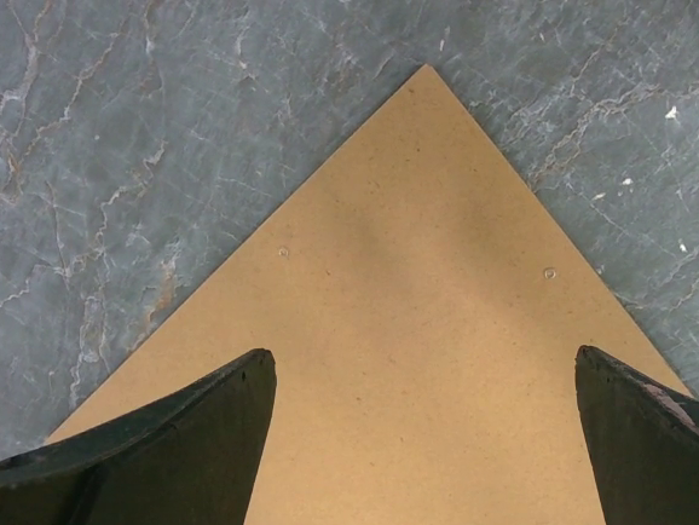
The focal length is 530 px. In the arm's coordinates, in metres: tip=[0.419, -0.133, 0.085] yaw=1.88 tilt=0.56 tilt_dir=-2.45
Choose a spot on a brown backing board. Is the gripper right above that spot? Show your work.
Brown backing board: pixel (419, 293)
Spot straight below the gripper: (462, 278)
Offset right in the picture ~ -0.017 m
Offset up in the picture ~ -0.008 m
Picture right, in the arm's axes = (cos(yaw), sin(yaw)) = (cos(1.88), sin(1.88)) = (-0.304, 0.953)
Picture up, in the arm's axes = (-sin(yaw), cos(yaw)) = (-0.953, -0.304)
Move = offset right * picture right + offset up * picture up = -0.017 * (-0.304, 0.953) + (-0.008) * (-0.953, -0.304) = (0.013, -0.014) m
Target = tip + move = (0.419, -0.133) + (0.013, -0.014) = (0.432, -0.147) m
Length of the move = sqrt(0.013**2 + (-0.014)**2) = 0.019 m
Lined up (within 0.02 m)? 0.019 < 0.02, so yes
